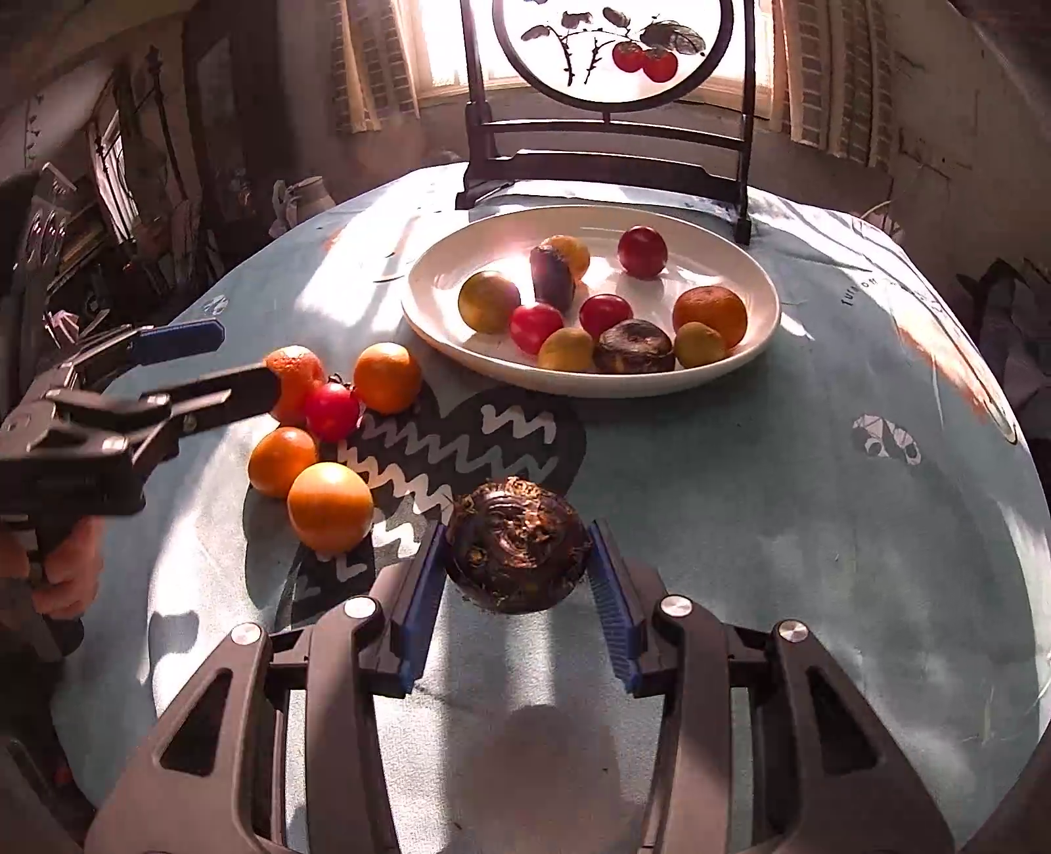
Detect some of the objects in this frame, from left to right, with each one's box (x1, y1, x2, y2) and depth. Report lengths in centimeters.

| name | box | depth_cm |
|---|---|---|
| orange fruit | [248, 427, 317, 499] | 16.8 |
| orange fruit | [287, 462, 374, 554] | 14.7 |
| red tomato | [304, 379, 363, 443] | 19.9 |
| orange fruit | [353, 343, 422, 415] | 20.2 |
| white oval plate | [403, 205, 780, 398] | 32.8 |
| yellow fruit | [458, 271, 521, 334] | 23.1 |
| red tomato | [510, 303, 564, 355] | 21.5 |
| yellow fruit | [537, 327, 594, 372] | 19.5 |
| red tomato | [579, 294, 633, 340] | 22.1 |
| red tomato | [617, 226, 668, 279] | 27.3 |
| orange fruit | [672, 285, 748, 349] | 19.5 |
| yellow fruit | [675, 322, 727, 368] | 18.6 |

